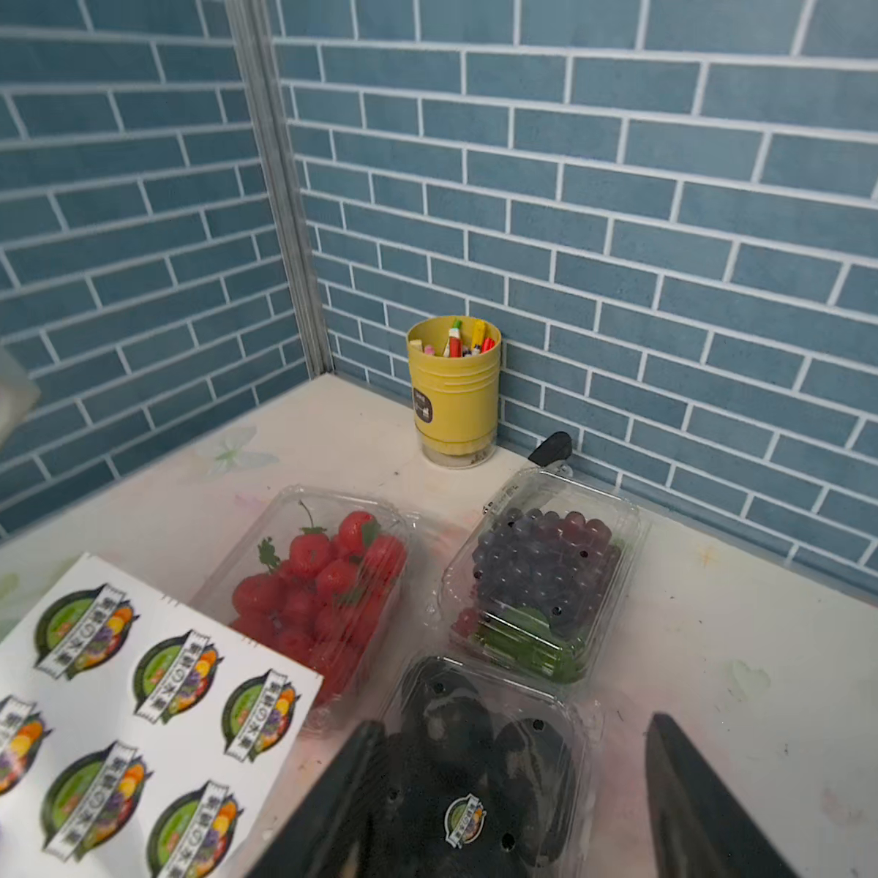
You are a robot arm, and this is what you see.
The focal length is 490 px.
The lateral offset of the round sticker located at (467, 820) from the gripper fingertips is 2.2 centimetres left.
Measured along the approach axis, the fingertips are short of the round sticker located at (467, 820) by 10.7 centimetres.
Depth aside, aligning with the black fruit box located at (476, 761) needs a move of 1.8 centimetres left and 22.1 centimetres down.
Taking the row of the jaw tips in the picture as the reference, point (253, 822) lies below it.
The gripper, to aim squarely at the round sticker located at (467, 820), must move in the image down.
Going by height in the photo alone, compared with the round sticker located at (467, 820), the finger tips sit higher.
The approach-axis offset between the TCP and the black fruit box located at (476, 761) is 14.2 centimetres.
